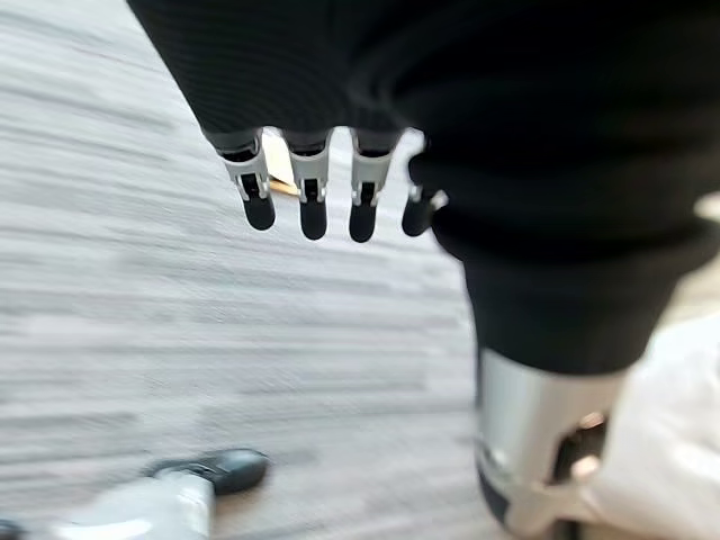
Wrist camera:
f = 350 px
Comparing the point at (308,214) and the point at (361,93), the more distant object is the point at (308,214).
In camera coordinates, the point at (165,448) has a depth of 0.503 m.
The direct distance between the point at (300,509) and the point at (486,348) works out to 0.633 m.
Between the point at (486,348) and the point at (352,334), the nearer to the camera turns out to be the point at (486,348).
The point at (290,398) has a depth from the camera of 0.593 m.
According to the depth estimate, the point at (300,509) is 0.577 m from the camera.
